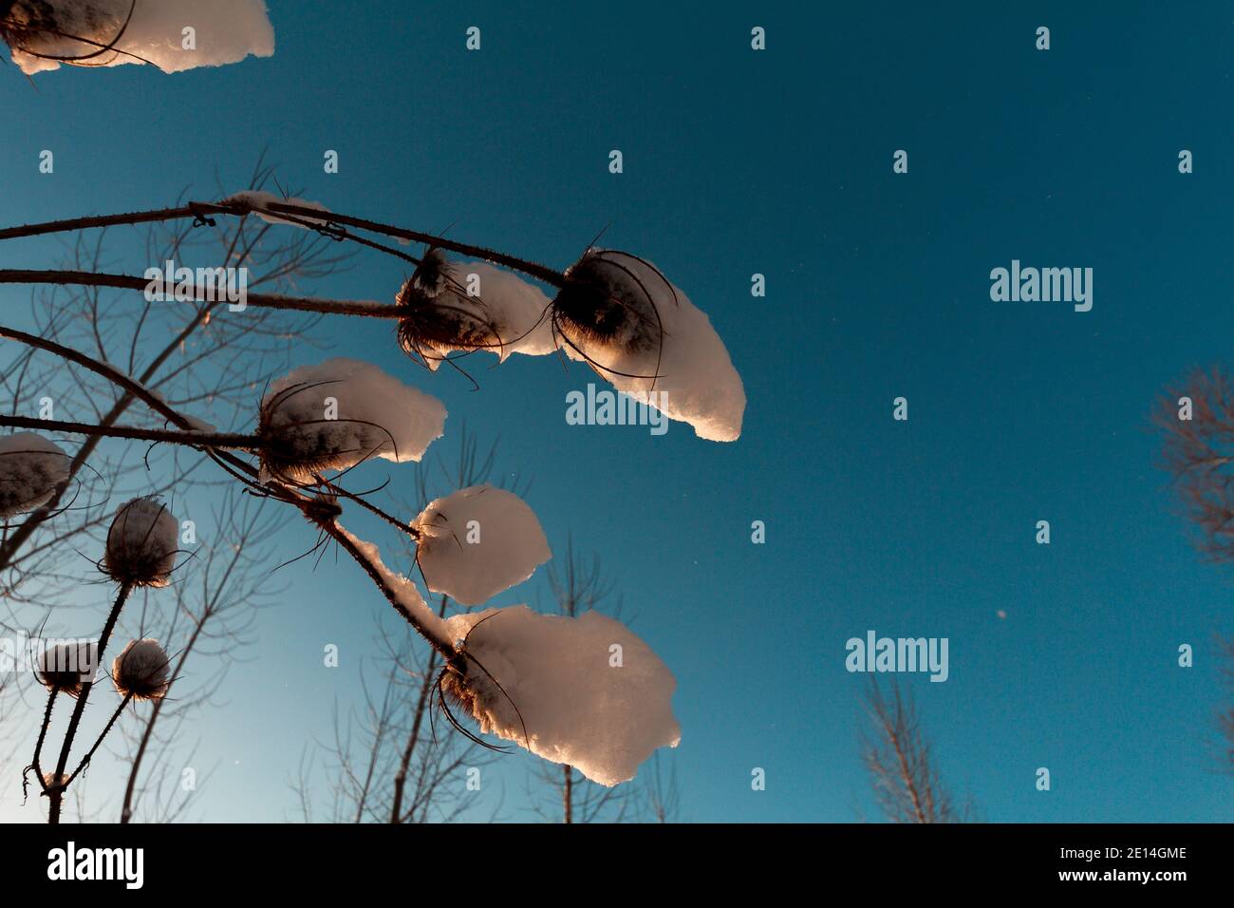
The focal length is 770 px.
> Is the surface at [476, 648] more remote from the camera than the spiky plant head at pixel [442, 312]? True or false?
false
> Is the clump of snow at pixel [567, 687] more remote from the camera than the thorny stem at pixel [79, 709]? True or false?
false
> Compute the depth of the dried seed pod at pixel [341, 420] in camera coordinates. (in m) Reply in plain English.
0.327 meters from the camera.
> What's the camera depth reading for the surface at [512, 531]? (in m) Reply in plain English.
Looks like 0.350 meters.
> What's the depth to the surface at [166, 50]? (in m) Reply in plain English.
Maybe 0.320 meters.
